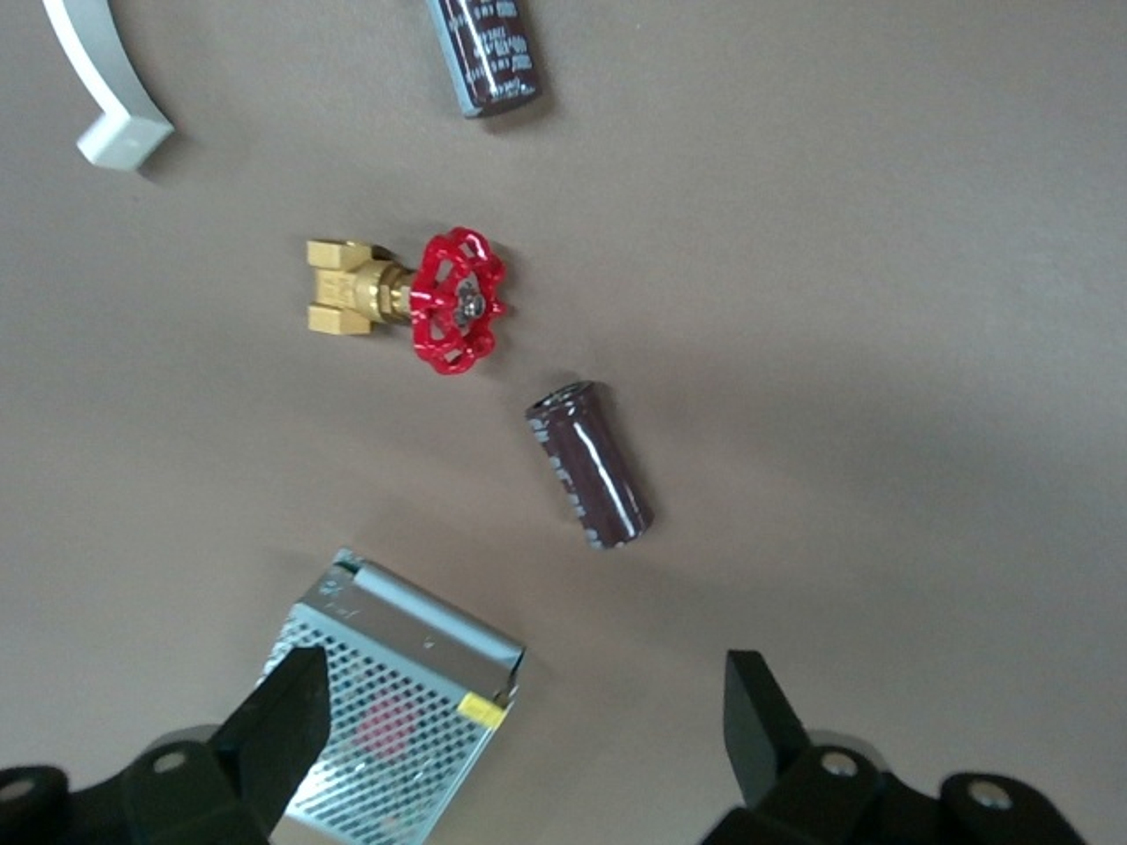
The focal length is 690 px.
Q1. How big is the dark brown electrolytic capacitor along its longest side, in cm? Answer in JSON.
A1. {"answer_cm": 6.5}

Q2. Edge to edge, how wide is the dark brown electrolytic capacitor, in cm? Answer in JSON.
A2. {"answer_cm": 2.6}

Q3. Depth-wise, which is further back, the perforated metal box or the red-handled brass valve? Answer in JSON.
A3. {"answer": "perforated metal box"}

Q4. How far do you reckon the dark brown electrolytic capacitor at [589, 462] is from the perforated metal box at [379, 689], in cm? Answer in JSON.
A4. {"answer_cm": 13.4}

